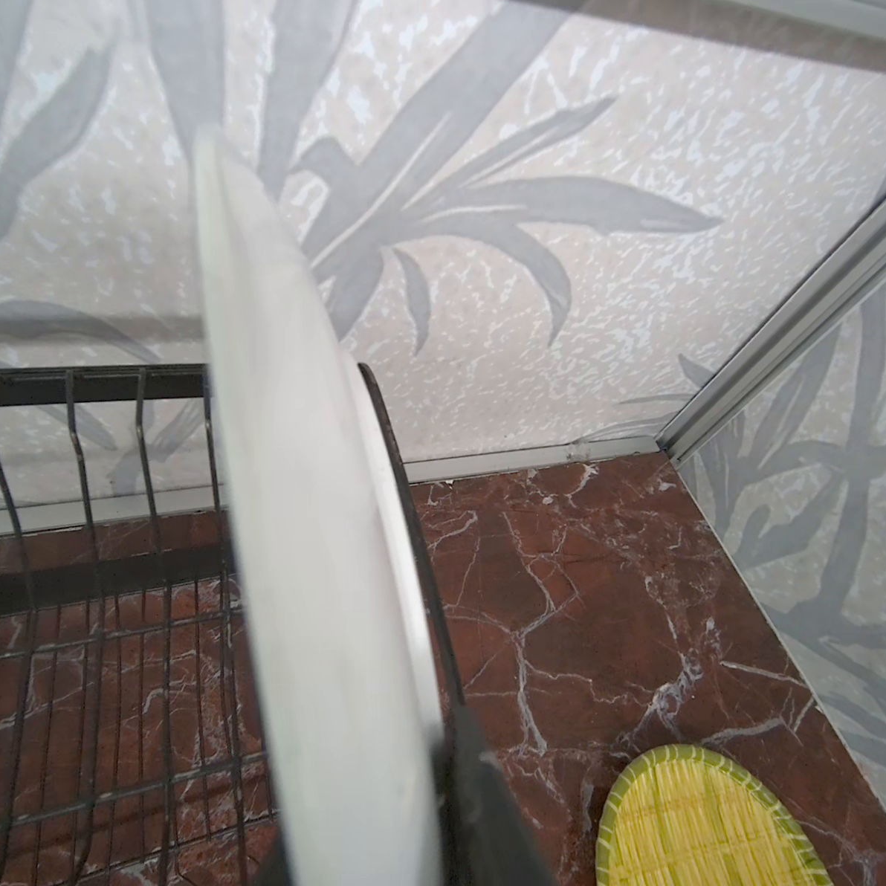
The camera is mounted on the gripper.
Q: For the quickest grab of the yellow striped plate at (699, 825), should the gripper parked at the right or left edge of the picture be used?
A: Right.
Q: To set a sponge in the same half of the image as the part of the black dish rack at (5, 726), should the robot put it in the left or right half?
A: Left.
